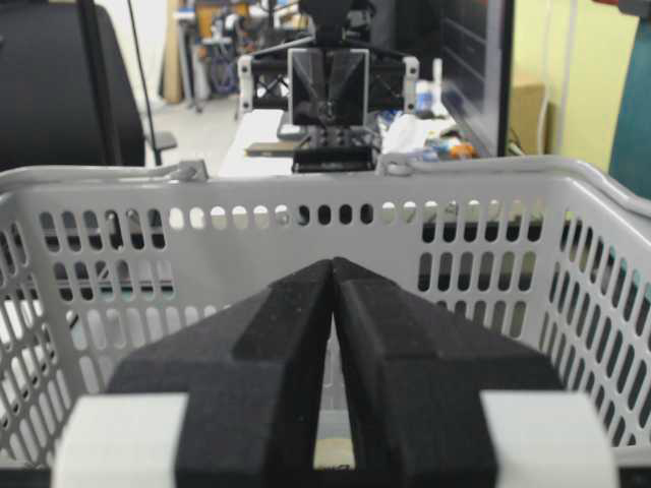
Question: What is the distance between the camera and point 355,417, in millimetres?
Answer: Around 121 mm.

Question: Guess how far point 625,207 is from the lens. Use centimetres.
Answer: Roughly 39.0 cm from the viewpoint.

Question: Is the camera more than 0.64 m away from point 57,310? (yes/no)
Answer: No.

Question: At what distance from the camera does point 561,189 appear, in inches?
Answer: I'd estimate 17.3 in.

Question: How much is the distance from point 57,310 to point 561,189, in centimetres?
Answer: Looks like 35.2 cm.

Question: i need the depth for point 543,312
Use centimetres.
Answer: Around 47.6 cm.

